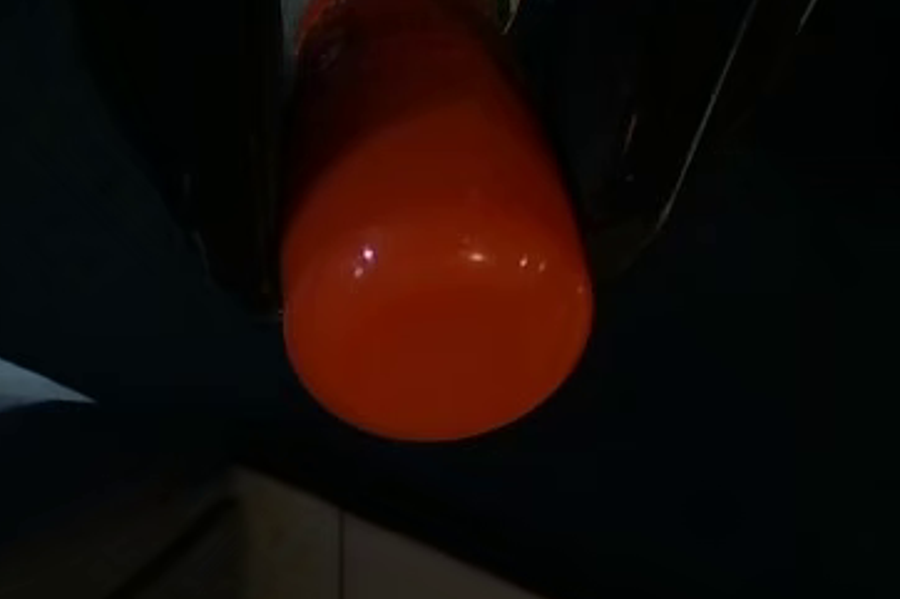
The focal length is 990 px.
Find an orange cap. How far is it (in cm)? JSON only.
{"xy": [431, 252], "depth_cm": 7.1}
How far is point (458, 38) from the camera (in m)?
0.088
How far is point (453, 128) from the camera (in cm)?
7.8
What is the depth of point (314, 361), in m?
0.077
